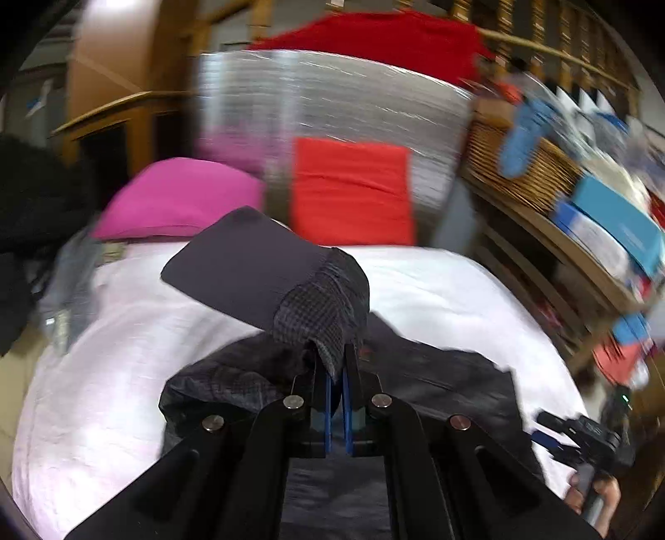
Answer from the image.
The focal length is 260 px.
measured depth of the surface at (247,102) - 65 centimeters
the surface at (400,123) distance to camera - 74 centimeters
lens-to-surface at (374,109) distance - 70 centimeters
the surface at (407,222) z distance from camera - 78 centimeters
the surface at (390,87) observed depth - 65 centimeters
